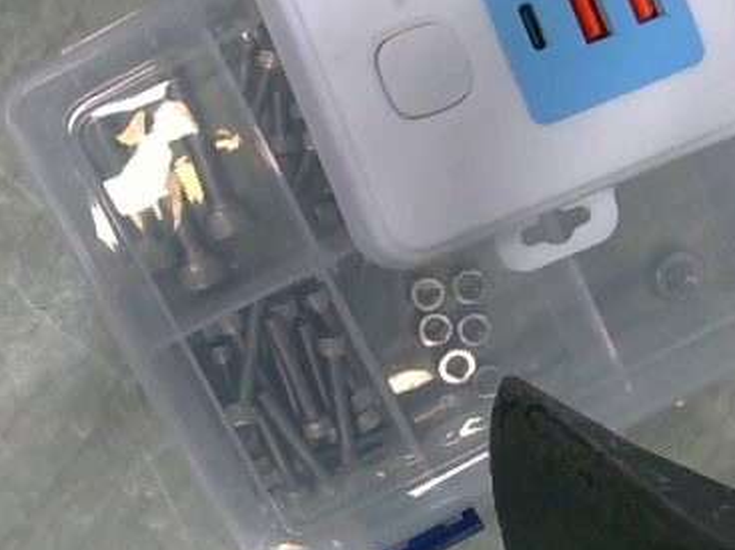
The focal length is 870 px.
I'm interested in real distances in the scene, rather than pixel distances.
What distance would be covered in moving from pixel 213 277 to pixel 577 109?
0.114 metres

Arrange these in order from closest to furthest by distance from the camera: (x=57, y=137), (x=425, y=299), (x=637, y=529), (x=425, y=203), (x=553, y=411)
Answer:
(x=637, y=529)
(x=553, y=411)
(x=425, y=203)
(x=57, y=137)
(x=425, y=299)

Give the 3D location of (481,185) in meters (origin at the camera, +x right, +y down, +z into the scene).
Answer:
(0.019, -0.016, 0.153)

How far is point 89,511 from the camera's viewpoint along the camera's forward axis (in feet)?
0.775

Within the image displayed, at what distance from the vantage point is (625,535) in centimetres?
9.5

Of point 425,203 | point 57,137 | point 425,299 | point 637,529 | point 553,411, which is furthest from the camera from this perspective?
point 425,299

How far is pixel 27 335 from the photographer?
22.9 cm

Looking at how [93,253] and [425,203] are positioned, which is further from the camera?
[93,253]

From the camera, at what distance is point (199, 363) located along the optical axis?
23.3 cm

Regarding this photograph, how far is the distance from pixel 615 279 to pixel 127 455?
0.144 metres

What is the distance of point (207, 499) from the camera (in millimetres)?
242

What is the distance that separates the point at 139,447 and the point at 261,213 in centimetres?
7.4

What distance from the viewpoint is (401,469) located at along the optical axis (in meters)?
0.242

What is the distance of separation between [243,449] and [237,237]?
5.8 cm

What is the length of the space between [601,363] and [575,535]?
145 millimetres

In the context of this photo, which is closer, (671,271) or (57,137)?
(57,137)

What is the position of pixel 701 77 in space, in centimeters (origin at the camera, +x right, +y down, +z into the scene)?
(5.8, -3.5, 16.1)

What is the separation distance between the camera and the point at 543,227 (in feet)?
0.587

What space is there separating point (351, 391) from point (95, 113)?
4.03 inches

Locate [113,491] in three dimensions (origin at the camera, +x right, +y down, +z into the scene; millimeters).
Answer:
(-72, 61, 236)

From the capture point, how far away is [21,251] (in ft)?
0.741

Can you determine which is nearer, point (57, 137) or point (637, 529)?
point (637, 529)

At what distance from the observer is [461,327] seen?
0.244 metres
